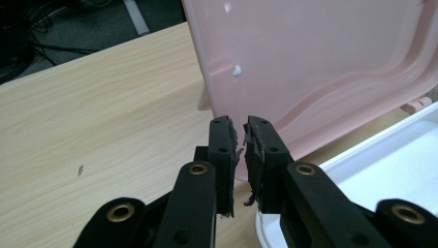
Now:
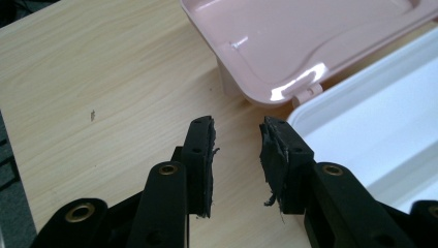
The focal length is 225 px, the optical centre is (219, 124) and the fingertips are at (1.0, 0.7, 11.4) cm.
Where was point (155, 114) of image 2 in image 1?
[142, 173]
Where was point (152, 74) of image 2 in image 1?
[145, 134]
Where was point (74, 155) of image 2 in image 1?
[54, 211]
